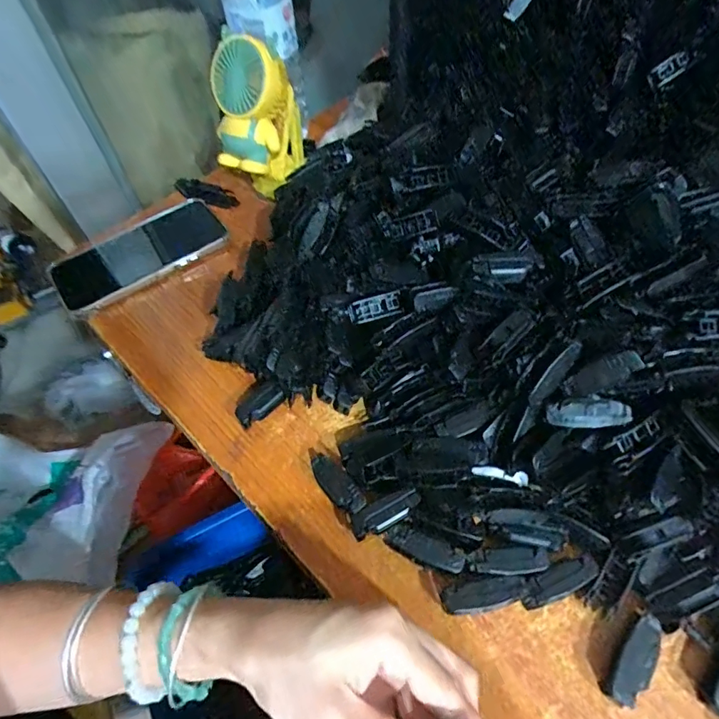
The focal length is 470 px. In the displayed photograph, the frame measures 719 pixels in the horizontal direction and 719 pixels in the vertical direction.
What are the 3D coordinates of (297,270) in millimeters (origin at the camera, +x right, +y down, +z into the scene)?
(-51, -74, 391)

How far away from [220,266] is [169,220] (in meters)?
0.10

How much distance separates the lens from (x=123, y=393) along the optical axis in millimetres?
1028

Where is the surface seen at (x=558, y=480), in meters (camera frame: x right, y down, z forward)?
(0.124, 0.075, 0.292)

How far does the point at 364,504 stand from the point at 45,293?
3.999 feet

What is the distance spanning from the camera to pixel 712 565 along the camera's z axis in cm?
26.5

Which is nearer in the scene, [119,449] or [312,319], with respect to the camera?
[312,319]

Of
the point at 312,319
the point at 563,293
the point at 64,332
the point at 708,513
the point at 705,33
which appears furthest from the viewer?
the point at 64,332

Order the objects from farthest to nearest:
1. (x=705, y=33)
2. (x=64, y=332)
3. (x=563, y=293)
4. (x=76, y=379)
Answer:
1. (x=64, y=332)
2. (x=76, y=379)
3. (x=705, y=33)
4. (x=563, y=293)

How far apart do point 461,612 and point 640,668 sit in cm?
9.5

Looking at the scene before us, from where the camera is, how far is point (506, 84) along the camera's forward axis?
17.98 inches

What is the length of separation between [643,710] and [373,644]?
6.59 inches

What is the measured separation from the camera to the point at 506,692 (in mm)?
263

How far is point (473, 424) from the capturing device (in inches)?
12.61

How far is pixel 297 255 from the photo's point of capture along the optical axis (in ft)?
1.28

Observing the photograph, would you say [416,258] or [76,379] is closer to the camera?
[416,258]

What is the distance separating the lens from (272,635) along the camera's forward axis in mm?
215

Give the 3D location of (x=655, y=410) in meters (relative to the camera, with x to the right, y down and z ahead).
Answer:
(0.178, 0.031, 0.284)

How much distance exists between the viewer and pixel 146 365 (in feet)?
1.33

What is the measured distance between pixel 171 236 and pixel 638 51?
0.51 metres

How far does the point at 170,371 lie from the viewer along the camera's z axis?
40.2cm

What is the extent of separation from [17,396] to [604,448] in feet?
4.16

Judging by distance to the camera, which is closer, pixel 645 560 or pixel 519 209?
pixel 645 560
